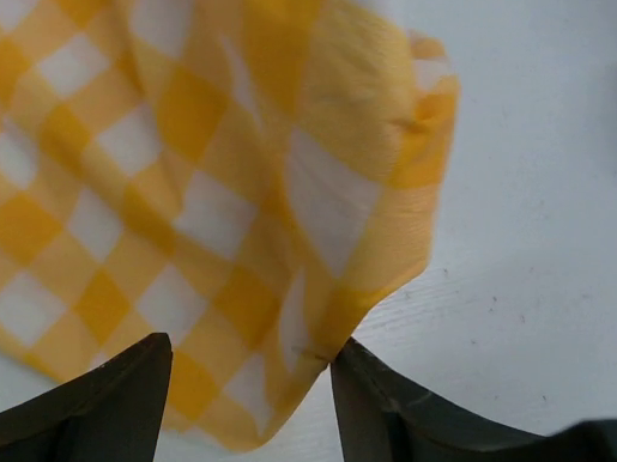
With the gripper as reference, the checkered cloth @ (x=206, y=171) sits to the left.
